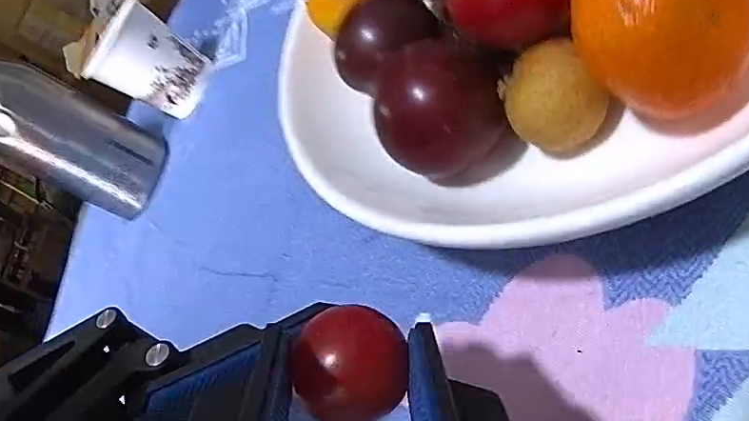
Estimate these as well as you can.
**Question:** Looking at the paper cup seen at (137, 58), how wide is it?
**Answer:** Maybe 5.7 centimeters.

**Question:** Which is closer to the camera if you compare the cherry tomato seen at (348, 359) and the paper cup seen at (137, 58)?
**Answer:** I'd say the cherry tomato.

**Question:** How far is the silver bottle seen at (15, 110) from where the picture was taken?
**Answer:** That's 36.1 centimeters.

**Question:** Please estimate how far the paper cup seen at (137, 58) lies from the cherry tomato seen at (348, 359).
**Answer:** Best guess: 34.3 centimeters.

